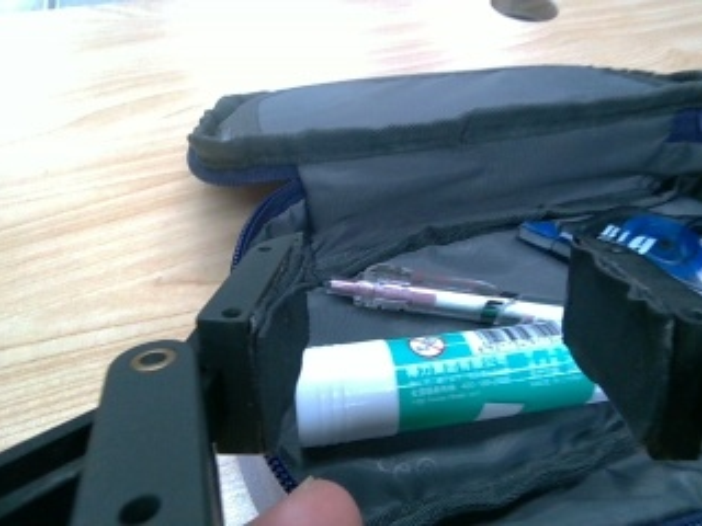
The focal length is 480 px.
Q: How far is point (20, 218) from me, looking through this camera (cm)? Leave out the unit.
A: 20.6
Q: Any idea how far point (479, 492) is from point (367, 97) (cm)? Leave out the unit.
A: 16.1
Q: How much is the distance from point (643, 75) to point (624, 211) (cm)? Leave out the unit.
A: 8.0
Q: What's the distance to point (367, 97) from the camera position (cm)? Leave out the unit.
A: 20.9
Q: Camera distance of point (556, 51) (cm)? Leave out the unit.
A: 29.5
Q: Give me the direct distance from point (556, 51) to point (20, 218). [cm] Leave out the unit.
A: 30.5
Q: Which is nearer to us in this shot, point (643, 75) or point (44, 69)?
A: point (643, 75)
